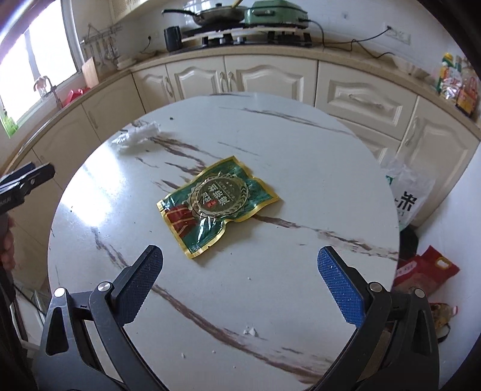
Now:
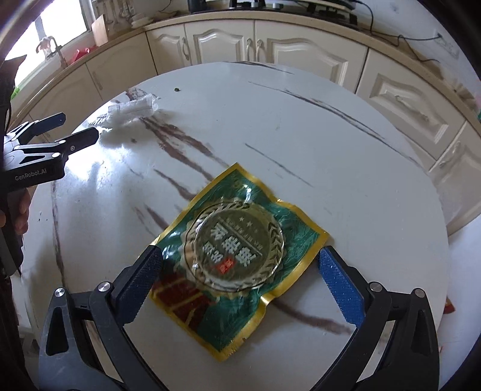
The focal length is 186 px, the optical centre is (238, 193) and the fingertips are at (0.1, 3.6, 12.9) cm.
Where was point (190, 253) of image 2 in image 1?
[193, 197]
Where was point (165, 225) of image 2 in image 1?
[177, 187]
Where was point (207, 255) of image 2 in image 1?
[203, 198]
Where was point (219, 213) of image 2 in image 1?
[215, 179]
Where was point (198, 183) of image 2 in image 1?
[193, 164]
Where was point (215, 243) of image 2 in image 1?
[209, 192]
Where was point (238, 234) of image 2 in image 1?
[223, 189]
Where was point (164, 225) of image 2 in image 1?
[176, 187]
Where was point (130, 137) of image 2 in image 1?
[144, 149]
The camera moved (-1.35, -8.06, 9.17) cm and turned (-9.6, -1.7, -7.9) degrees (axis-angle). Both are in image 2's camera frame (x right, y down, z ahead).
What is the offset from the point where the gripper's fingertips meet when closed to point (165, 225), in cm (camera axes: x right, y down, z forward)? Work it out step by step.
Match in image 1: (177, 187)
Lens distortion: small
Corrected for the turn = (177, 187) rotated by (9.6, 1.7, 7.9) degrees = (185, 147)
Parallax in y = 147 - 225 = -78 px
Pixels from centre = 147 - 193 = -46 px
Depth = (focal length * move down - pixels from centre * move ahead) / parallax = (186 * (-8.06) - (-46) * 9.17) / (-78) = (-1499.16 - (-421.82)) / (-78) = -1077.34 / (-78) = 13.8 cm
Right of the camera ~ -5.7 cm
Down from the camera ~ 2.5 cm
From the fingertips = (right, down, depth) - fingertips = (-5.7, 2.5, 13.8) - (0.1, 3.6, 12.9) = (-5.8, -1.1, 0.9) cm
Is that point where the fingertips would close? no
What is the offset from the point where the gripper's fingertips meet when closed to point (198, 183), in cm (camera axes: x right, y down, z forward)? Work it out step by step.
Match in image 1: (193, 164)
Lens distortion: small
Corrected for the turn = (193, 164) rotated by (9.6, 1.7, 7.9) degrees = (204, 125)
Parallax in y = 125 - 183 = -58 px
Pixels from centre = 125 - 193 = -68 px
Depth = (focal length * move down - pixels from centre * move ahead) / parallax = (186 * (-8.06) - (-68) * 9.17) / (-58) = (-1499.16 - (-623.56)) / (-58) = -875.6 / (-58) = 15.1 cm
Right of the camera = (x - centre x) * depth / focal length = (198 - 238) * 15.1 / 186 = -3.2 cm
Down from the camera = (y - centre y) * depth / focal length = (183 - 193) * 15.1 / 186 = -0.8 cm
From the fingertips = (right, down, depth) - fingertips = (-3.2, -0.8, 15.1) - (0.1, 3.6, 12.9) = (-3.3, -4.4, 2.2) cm
Is that point where the fingertips would close? no
